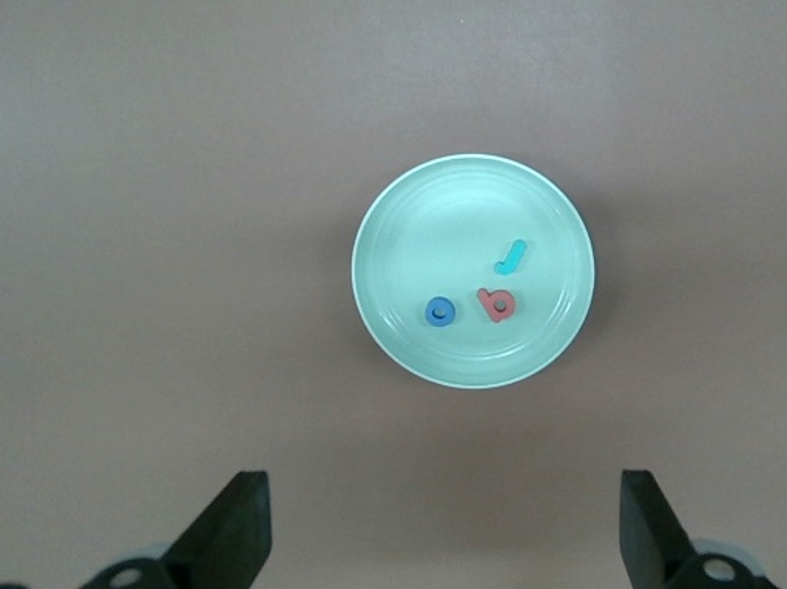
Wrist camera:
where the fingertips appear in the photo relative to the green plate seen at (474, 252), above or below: below
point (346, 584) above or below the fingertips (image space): below
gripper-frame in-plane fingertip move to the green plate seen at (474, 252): right 1 millimetre, up 37 millimetres
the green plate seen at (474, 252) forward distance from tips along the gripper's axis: 346 millimetres
